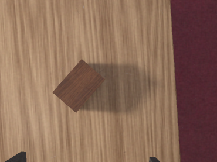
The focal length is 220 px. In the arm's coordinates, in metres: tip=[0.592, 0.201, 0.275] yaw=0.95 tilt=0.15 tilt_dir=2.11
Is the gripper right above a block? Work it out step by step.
Block: at (78, 85)
Where the gripper would land: (89, 117)
Gap right in the image ~ -0.016 m
Gap up in the image ~ 0.052 m
Image right, in the arm's axes = (cos(yaw), sin(yaw)) = (cos(0.95), sin(0.95)) = (0.582, 0.813)
Image up, in the arm's axes = (-sin(yaw), cos(yaw)) = (-0.813, 0.582)
Move = gap right * image right + gap up * image up = -0.016 * (0.582, 0.813) + 0.052 * (-0.813, 0.582) = (-0.052, 0.017) m
Target = tip + move = (0.592, 0.201) + (-0.052, 0.017) = (0.540, 0.218) m
Length of the move = sqrt((-0.052)**2 + 0.017**2) = 0.055 m
Lined up (within 0.02 m)? 0.055 >= 0.02, so no
